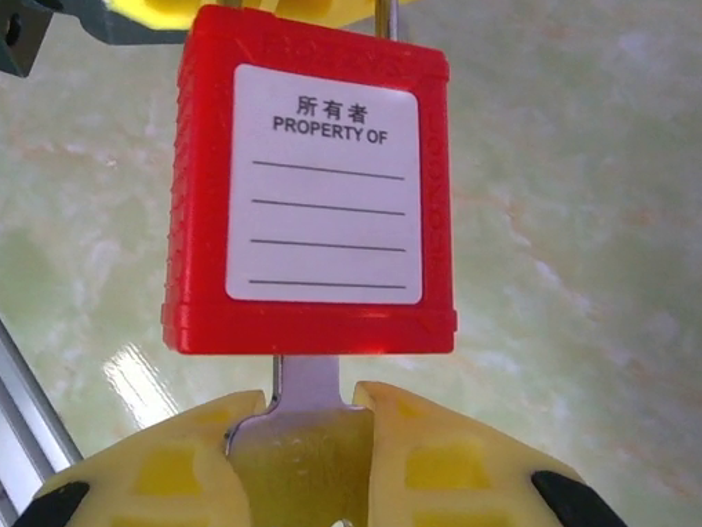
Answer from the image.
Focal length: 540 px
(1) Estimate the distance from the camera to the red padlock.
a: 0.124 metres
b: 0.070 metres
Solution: b
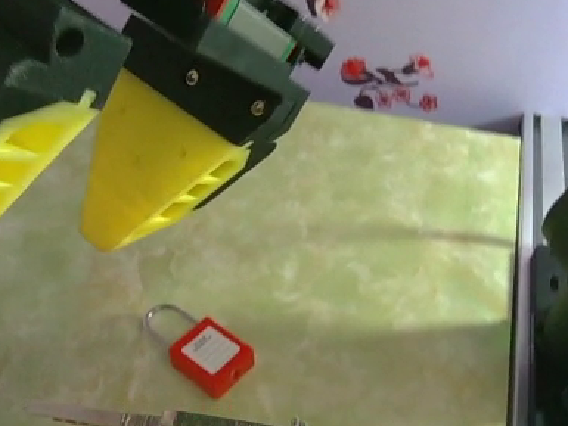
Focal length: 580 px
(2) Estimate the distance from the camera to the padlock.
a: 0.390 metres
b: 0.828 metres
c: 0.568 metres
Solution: a
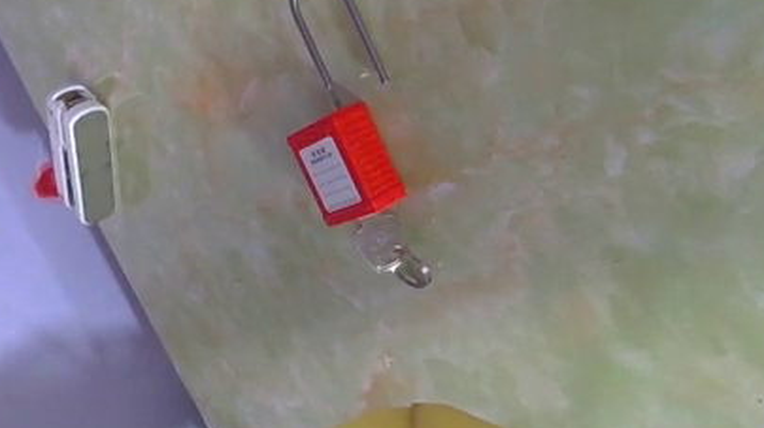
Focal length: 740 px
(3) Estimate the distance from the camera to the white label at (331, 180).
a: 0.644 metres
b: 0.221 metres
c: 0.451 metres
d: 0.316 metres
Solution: d
